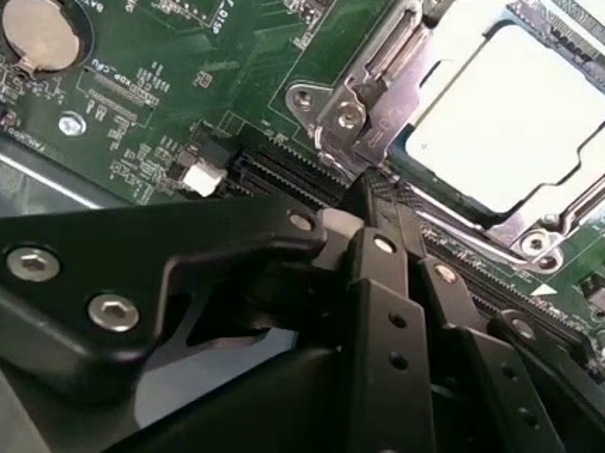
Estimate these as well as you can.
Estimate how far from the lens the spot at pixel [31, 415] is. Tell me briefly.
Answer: Somewhere near 6.8 cm.
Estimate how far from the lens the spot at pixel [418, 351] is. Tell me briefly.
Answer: Somewhere near 8.6 cm.
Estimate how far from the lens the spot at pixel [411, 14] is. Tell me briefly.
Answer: Somewhere near 13.3 cm.
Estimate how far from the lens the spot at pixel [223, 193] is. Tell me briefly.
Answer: Somewhere near 17.1 cm.
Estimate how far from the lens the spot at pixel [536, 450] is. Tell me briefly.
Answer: Somewhere near 7.4 cm.
